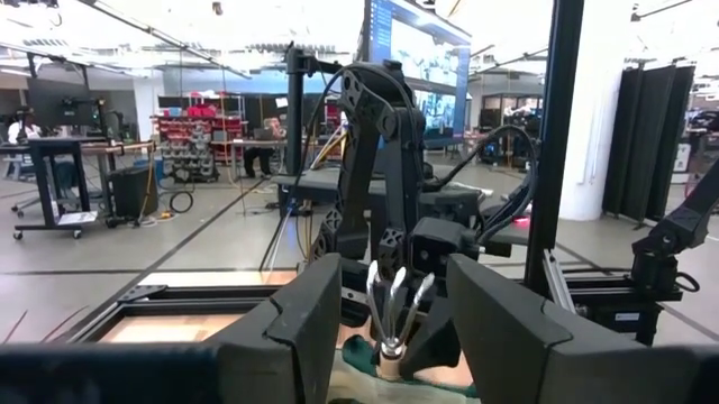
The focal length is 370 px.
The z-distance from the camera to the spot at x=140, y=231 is 11.4 feet.
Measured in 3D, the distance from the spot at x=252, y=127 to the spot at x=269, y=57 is 3.2 feet.
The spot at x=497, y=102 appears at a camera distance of 16.1 feet.
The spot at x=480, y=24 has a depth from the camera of 14.9 feet.
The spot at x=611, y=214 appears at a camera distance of 13.1 feet.
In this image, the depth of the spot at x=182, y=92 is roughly 16.1 feet.
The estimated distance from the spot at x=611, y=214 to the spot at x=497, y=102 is 6.5 feet.
